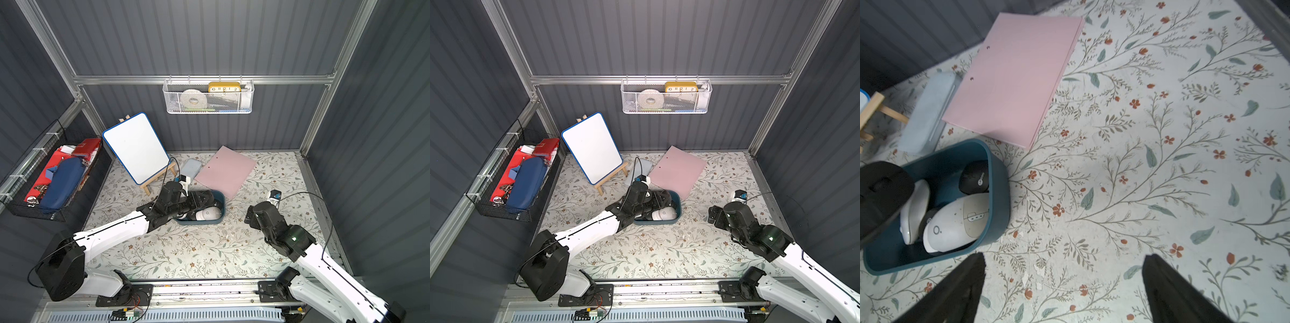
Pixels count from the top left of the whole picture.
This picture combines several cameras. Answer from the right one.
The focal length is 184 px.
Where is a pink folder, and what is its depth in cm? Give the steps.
Pixel: (1009, 80)
Edge pixels: (986, 135), (1037, 16)
Apparent span = √((1037 − 986)² + (135 − 16)²) = 129 px
True span ≈ 30.7 cm
Distance from the camera = focal length × true span / apparent span = 184 × 30.7 / 129 = 43.8 cm
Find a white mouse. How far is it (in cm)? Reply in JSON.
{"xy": [956, 225], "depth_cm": 26.0}
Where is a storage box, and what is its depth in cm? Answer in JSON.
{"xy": [998, 196], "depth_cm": 27.5}
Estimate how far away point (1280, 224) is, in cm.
20.9
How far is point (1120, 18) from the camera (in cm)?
38.5
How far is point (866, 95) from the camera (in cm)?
39.2
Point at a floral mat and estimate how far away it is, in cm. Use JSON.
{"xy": [1180, 168], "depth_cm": 25.9}
